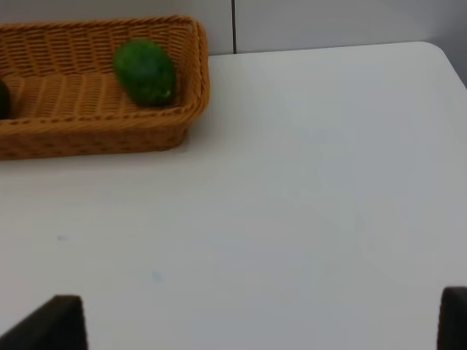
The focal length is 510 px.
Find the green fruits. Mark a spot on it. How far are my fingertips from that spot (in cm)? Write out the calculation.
Where the fingertips would meet: pixel (265, 318), depth ≈ 12.0 cm
Green fruits: pixel (146, 71), depth ≈ 55.9 cm
Forward = object depth - fingertip depth = 55.9 - 12.0 = 43.9 cm
Right of the fingertips ≈ -11.3 cm
Down from the fingertips ≈ -15.9 cm
Total distance = √(forward² + right² + down²) = √(43.9² + (-11.3)² + (-15.9)²) = 48.0 cm
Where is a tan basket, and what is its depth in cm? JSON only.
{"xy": [87, 137], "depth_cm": 51.4}
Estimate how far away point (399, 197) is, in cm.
49.6
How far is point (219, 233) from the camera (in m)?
0.47
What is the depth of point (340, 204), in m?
0.49
